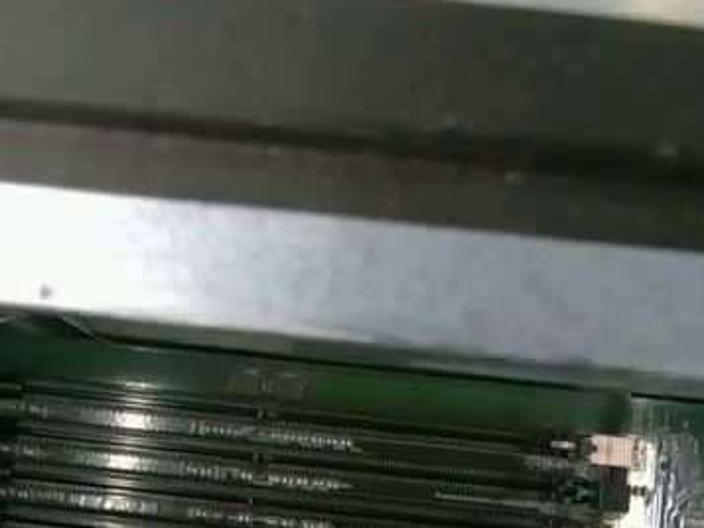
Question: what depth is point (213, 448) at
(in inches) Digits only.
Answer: 7

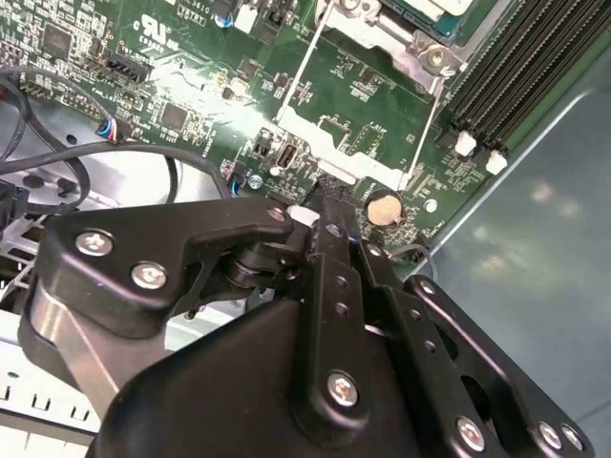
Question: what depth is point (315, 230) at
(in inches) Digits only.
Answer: 5

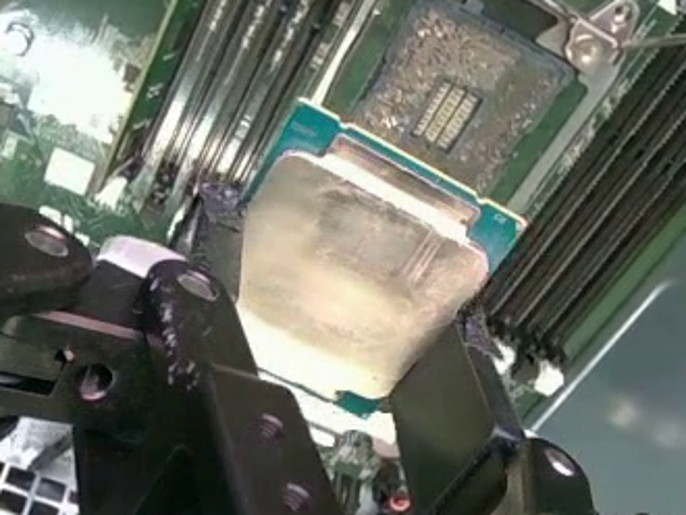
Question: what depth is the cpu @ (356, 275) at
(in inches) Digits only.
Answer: 6

